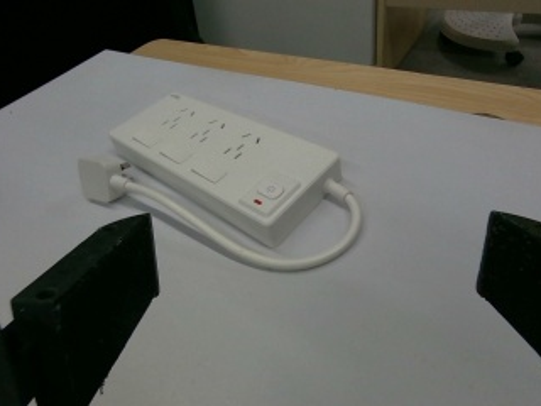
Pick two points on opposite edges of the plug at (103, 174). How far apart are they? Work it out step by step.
True span ≈ 3.8 cm
Edges: (103, 156), (103, 202)
Apparent span = 202 − 156 = 46 px
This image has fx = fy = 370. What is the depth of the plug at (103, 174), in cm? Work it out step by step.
Distance = focal length × true span ÷ apparent span = 370 × 3.8 ÷ 46 = 30.6 cm
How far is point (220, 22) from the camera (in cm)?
170.7
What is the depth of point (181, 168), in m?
0.29
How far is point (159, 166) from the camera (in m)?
0.31
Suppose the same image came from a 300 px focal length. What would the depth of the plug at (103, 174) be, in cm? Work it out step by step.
Distance = focal length × true span ÷ apparent span = 300 × 3.8 ÷ 46 = 24.8 cm
